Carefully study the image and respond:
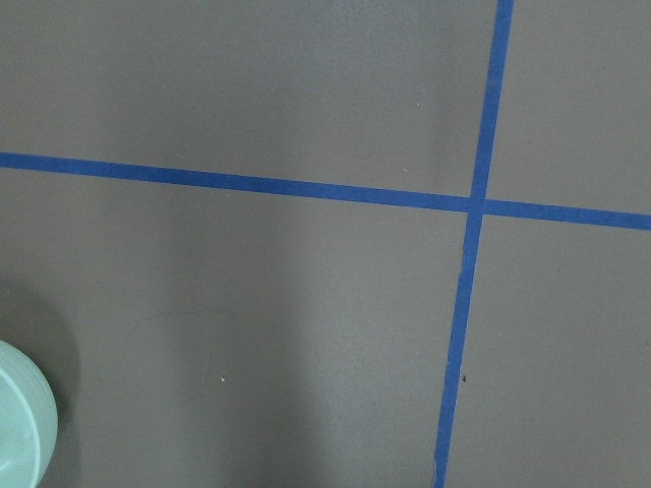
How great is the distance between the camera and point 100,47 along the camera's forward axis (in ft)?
0.988

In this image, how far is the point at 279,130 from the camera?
0.306m

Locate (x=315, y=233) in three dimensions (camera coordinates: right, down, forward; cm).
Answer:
(-0.7, -0.6, 31.4)

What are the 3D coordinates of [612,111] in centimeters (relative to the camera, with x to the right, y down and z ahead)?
(18.3, -8.4, 29.9)

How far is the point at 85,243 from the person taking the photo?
12.55 inches

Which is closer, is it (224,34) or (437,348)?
(224,34)

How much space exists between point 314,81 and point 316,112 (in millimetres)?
19

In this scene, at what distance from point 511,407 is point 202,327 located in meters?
0.222

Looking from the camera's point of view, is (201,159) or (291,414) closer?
(201,159)

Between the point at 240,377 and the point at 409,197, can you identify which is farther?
the point at 240,377

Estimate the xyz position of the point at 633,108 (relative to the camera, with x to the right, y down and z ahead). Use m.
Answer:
(0.196, -0.086, 0.298)

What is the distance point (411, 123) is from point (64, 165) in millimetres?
231

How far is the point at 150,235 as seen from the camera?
0.317 metres

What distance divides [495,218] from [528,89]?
0.084 meters

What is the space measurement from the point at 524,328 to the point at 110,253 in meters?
0.286

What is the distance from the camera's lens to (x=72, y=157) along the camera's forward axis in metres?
0.311

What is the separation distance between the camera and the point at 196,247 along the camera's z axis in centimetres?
31.7

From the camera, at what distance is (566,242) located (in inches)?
12.24

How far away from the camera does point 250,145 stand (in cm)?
30.7

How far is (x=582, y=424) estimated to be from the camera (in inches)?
12.90

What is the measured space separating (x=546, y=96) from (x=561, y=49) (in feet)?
0.097
